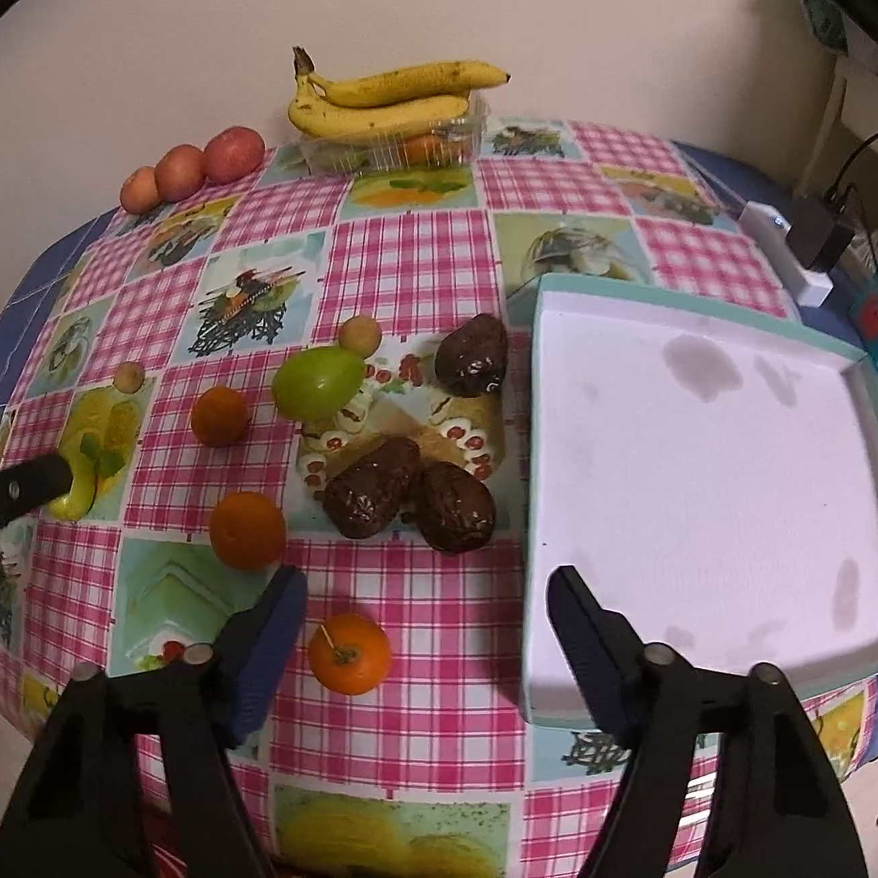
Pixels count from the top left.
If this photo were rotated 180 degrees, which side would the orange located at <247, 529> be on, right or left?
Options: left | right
right
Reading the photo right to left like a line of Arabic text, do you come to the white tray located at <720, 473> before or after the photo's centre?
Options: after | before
before
